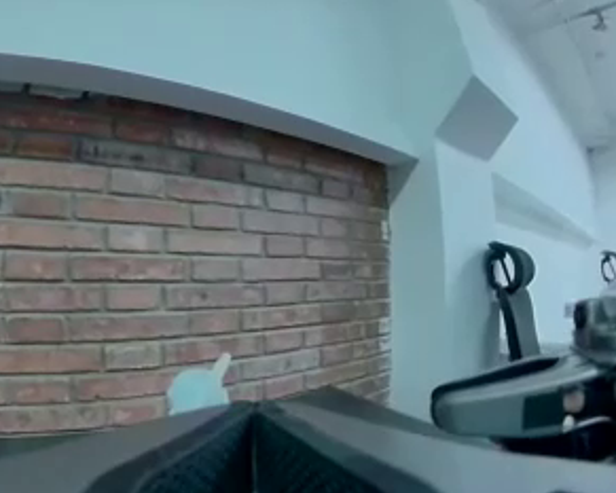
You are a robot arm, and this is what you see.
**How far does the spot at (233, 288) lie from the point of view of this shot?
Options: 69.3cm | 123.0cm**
69.3cm

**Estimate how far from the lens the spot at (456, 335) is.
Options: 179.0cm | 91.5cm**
91.5cm

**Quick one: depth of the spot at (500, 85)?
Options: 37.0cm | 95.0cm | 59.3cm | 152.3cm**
95.0cm

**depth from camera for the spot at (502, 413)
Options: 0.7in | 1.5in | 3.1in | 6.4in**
6.4in

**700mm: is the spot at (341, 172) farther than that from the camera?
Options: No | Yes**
Yes

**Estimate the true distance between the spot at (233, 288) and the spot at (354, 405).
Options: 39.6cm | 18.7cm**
39.6cm

